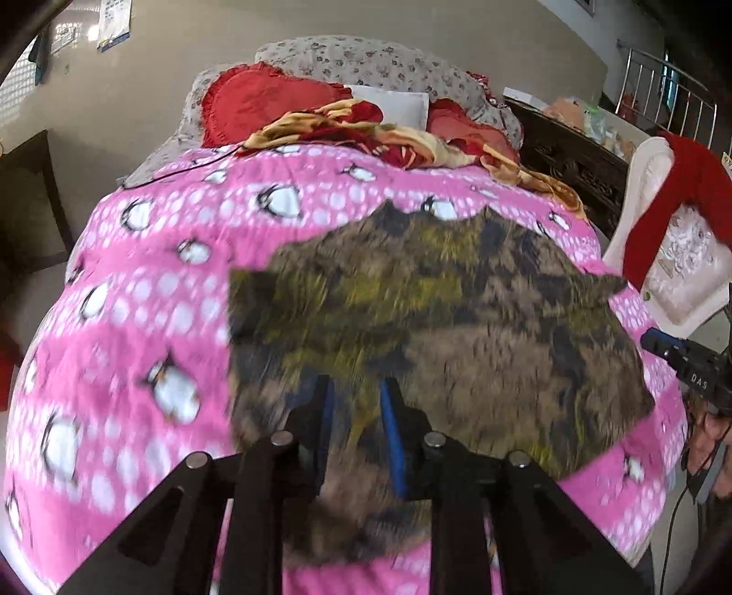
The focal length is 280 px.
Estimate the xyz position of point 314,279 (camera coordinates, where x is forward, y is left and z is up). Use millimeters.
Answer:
(221, 32, 26)

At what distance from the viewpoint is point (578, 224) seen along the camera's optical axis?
0.506m

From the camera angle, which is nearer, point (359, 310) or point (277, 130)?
point (359, 310)

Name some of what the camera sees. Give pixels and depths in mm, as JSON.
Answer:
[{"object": "pink penguin blanket", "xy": [151, 284], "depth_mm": 189}]

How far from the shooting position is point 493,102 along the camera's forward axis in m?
0.826

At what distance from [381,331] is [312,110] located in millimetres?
487

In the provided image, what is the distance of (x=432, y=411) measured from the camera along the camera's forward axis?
0.170m

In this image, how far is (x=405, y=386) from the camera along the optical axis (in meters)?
0.179

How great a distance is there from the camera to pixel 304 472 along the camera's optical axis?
0.069 m

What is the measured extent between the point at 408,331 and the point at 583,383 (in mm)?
182

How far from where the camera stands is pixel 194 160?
0.430 metres

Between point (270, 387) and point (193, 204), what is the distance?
23.2 centimetres

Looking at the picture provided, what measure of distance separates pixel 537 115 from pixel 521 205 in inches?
44.10

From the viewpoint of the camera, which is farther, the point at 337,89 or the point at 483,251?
the point at 337,89

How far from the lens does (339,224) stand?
285 millimetres

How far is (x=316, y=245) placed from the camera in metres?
0.256

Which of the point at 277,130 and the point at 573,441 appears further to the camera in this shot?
the point at 277,130

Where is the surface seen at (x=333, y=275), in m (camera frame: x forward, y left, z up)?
(0.233, 0.017, 0.031)
